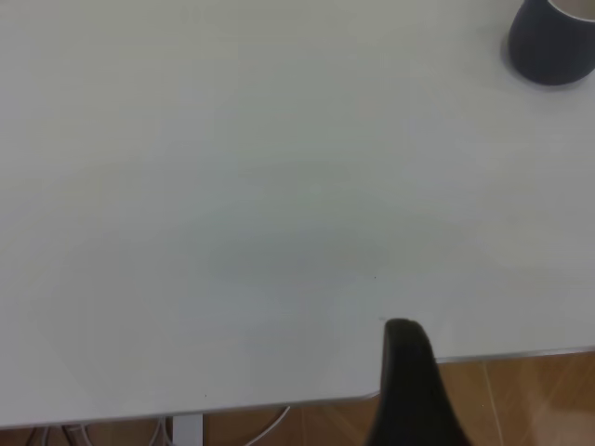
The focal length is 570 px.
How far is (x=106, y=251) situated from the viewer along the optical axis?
44.8cm

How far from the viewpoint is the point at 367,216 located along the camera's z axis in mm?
463

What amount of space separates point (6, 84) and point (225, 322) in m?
0.302

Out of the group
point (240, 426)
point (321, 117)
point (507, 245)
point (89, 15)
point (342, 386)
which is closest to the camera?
point (342, 386)

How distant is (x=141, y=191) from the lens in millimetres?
470

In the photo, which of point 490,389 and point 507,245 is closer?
point 507,245

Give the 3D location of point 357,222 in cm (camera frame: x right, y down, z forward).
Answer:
(4.3, -0.6, 46.1)

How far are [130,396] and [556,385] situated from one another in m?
1.279

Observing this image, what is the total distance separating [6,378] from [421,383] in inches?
15.47

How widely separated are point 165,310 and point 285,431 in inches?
39.48

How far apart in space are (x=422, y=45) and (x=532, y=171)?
0.520 ft

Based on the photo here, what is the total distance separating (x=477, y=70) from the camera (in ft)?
1.732

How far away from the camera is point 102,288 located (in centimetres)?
43.5

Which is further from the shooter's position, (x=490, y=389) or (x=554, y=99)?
(x=490, y=389)

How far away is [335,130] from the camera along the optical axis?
0.498 metres

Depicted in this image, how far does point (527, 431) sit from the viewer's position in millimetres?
1367

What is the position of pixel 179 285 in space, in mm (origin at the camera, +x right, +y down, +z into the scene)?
(-95, 43, 436)

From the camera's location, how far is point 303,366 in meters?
0.412

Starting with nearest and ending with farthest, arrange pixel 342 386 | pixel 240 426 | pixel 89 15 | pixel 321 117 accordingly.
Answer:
pixel 342 386 < pixel 321 117 < pixel 89 15 < pixel 240 426

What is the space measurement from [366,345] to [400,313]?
0.117ft

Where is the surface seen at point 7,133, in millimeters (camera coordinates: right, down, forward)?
(-253, -83, 492)

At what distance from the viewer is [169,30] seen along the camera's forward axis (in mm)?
544
